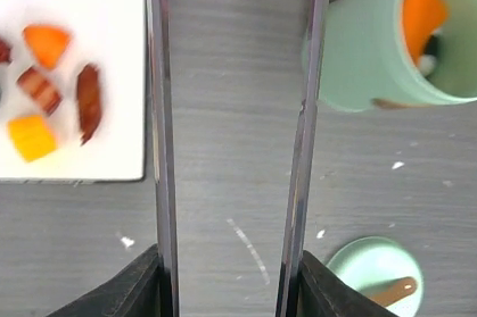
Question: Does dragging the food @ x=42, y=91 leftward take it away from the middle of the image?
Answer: yes

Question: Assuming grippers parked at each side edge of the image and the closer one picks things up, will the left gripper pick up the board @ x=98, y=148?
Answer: yes

